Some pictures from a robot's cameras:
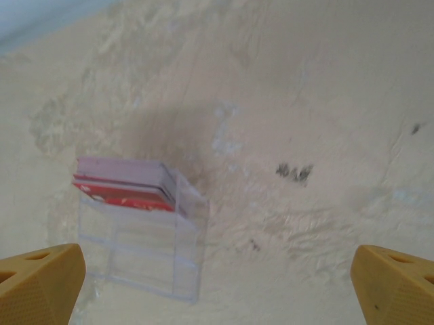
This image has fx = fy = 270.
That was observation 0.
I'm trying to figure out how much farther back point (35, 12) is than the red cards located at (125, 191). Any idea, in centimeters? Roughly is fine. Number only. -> 23
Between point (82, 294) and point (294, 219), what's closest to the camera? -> point (294, 219)
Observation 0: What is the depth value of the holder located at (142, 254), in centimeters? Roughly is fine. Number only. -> 28
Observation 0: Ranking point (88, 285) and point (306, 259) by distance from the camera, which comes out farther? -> point (88, 285)
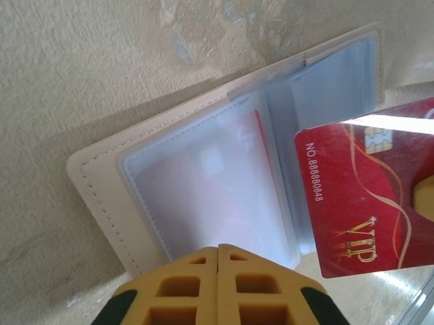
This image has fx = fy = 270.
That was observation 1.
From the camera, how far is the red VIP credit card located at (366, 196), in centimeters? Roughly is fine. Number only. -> 10
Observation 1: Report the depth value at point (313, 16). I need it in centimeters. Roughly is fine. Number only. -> 12
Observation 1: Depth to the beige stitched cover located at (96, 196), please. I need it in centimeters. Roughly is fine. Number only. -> 8
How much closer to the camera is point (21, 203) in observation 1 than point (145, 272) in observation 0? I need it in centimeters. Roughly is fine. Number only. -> 20
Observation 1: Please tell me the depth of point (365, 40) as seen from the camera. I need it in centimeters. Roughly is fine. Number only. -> 14
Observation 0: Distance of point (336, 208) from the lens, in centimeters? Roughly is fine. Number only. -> 22
